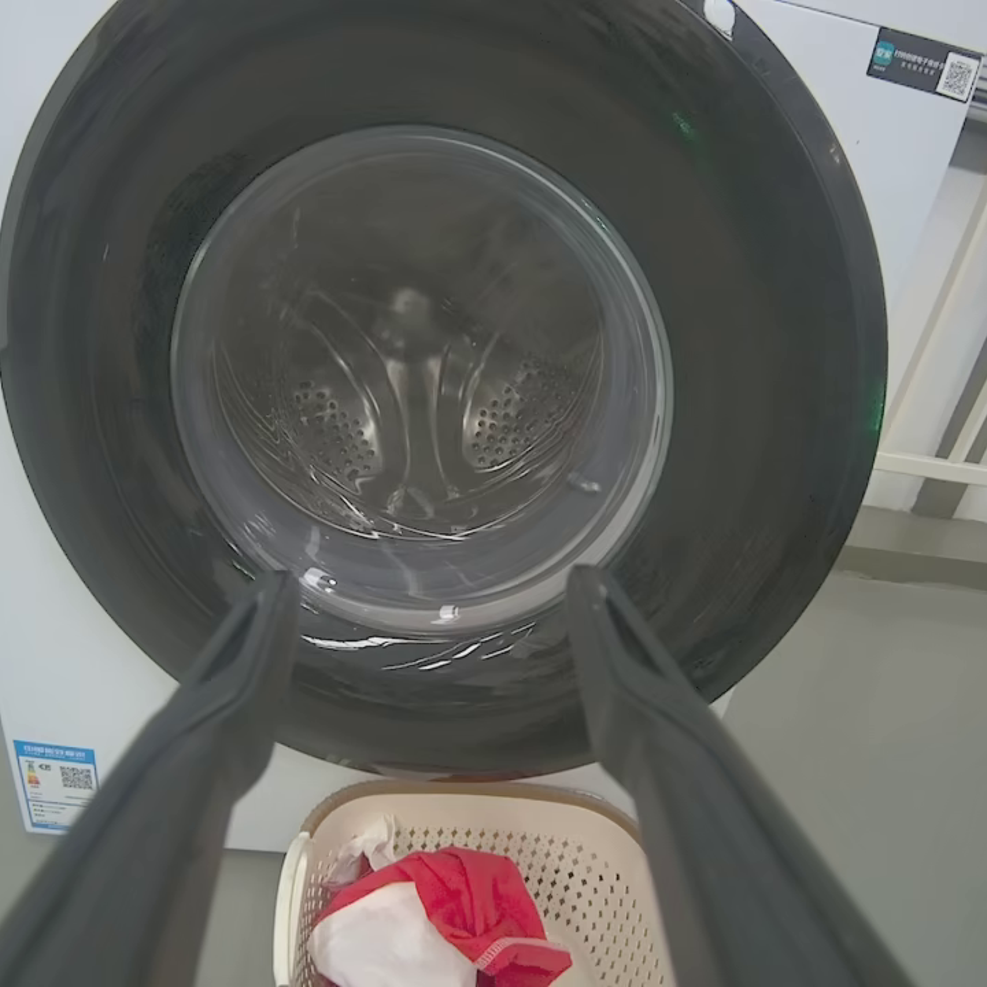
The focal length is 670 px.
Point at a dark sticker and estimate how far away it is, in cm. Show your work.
Pixel: (920, 63)
Endpoints: (874, 50), (977, 79)
Apparent size = √((977 - 874)² + (79 - 50)²) = 107 px
Real size ≈ 5.8 cm
Distance from the camera = focal length × real size / apparent size = 670 × 5.8 / 107 = 36.3 cm
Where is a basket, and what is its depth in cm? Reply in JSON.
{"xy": [568, 838], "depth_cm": 61.0}
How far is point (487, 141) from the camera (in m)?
0.379
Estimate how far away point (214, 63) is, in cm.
32.7
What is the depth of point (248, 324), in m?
0.432
